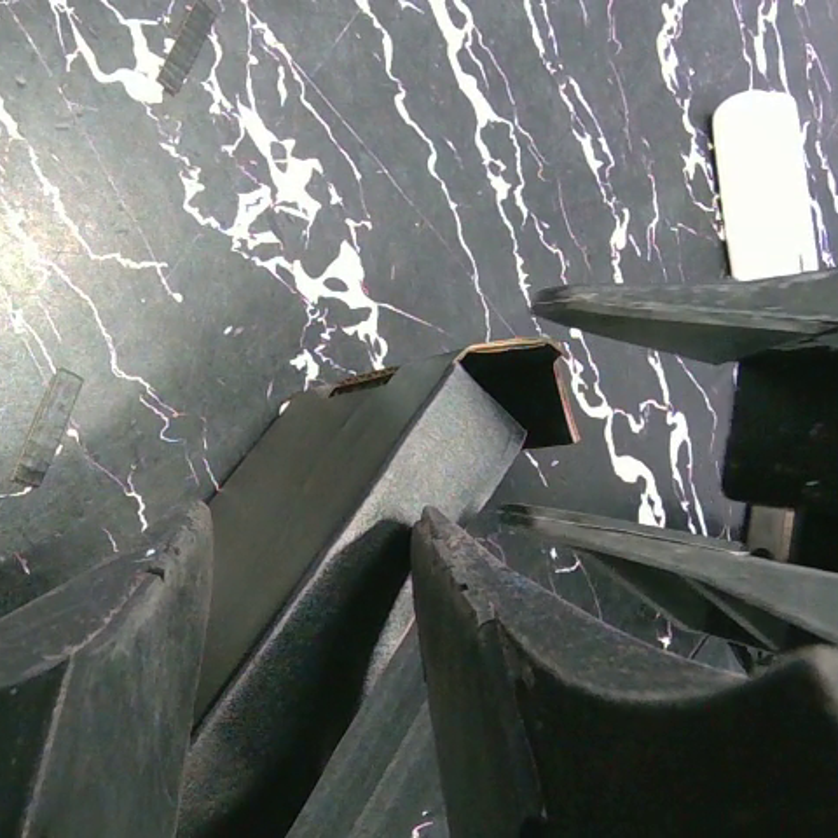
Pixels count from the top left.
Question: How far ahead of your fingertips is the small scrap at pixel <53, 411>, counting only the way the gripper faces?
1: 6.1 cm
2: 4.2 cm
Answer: 2

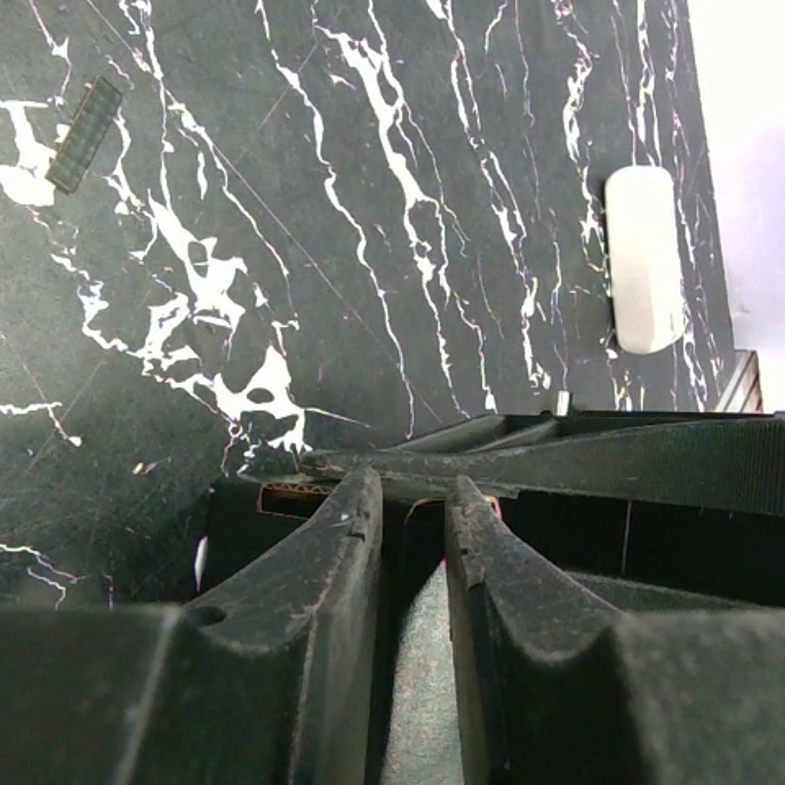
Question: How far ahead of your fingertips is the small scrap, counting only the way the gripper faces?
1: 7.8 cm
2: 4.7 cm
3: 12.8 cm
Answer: 1

